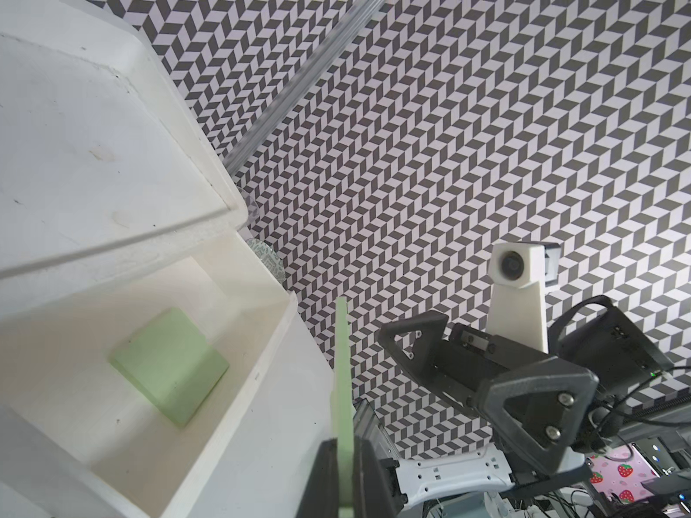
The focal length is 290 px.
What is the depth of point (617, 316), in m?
0.24
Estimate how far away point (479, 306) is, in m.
0.68
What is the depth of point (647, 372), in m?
0.23
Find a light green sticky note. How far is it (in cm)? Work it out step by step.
Pixel: (166, 361)
Edges: (139, 330), (207, 395)
Apparent size = sqrt((207 - 139)**2 + (395 - 330)**2) = 94 px
Actual size ~ 8.0 cm
Distance from the camera = focal length * actual size / apparent size = 290 * 8.0 / 94 = 24.7 cm
